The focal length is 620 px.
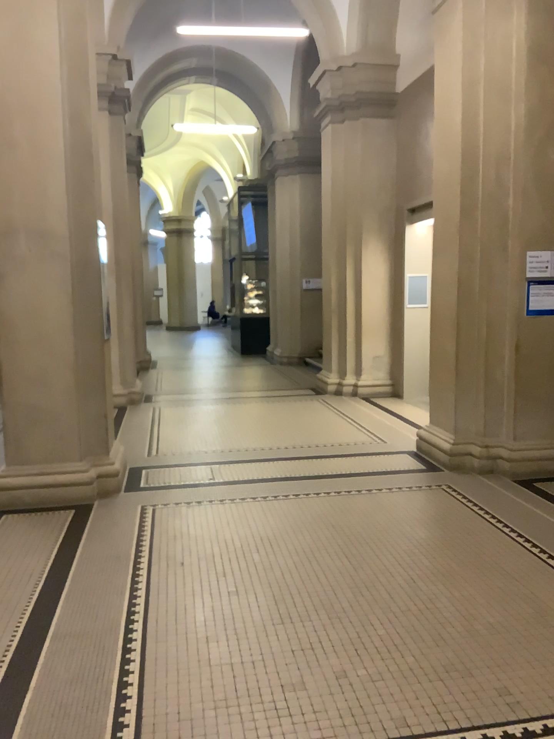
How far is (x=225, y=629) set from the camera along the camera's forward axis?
110 inches

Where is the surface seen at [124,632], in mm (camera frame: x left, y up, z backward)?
(682, -1216, -2781)

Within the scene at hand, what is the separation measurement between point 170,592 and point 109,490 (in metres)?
1.73

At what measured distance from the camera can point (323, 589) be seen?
3.18 m

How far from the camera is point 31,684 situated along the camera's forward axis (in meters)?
2.43

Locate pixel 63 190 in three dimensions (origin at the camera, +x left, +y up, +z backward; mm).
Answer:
(1505, 1210, -4387)

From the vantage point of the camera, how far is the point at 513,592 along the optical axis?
3.12 m

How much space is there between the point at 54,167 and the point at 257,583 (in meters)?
3.12

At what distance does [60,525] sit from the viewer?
4102mm

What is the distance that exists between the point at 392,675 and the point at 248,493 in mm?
2310

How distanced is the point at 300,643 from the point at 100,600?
41.2 inches

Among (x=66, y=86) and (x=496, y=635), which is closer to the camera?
(x=496, y=635)

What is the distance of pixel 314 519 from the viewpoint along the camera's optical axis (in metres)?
4.13

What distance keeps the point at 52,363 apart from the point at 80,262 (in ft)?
2.54

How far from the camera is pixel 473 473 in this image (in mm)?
4918

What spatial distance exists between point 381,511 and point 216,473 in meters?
1.41

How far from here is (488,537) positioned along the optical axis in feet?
12.4

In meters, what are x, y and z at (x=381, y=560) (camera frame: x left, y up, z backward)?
(-0.60, -1.13, -3.51)

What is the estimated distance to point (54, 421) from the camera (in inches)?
180
